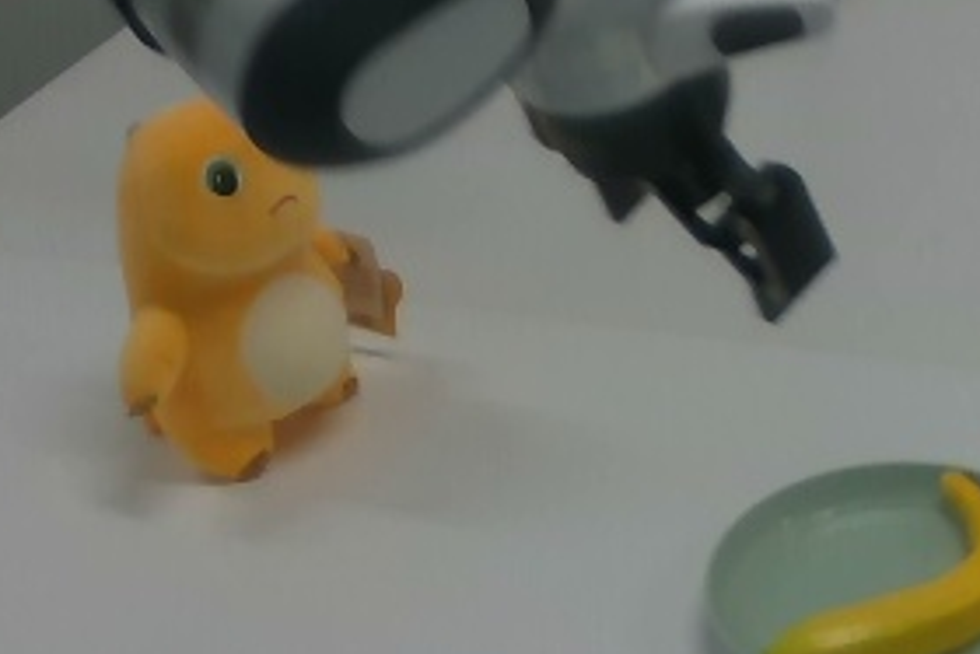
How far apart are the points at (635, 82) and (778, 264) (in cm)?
11.3
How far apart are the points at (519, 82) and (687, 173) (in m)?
0.090
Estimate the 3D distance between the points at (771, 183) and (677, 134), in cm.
4.3
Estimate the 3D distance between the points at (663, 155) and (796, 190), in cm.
5.4
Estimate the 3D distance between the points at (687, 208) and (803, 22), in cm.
12.1
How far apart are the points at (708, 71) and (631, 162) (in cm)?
4.5
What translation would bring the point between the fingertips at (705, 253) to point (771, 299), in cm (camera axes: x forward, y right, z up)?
-4.2, 2.4, -2.2
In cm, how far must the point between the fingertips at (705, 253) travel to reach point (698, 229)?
8.1
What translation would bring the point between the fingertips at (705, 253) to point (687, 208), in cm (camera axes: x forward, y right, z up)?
-8.3, -1.5, 1.2
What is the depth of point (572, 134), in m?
0.796
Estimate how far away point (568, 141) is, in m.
0.804
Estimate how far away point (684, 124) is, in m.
0.793
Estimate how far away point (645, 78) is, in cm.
75.2
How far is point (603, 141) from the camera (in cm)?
79.0
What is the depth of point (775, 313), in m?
0.894
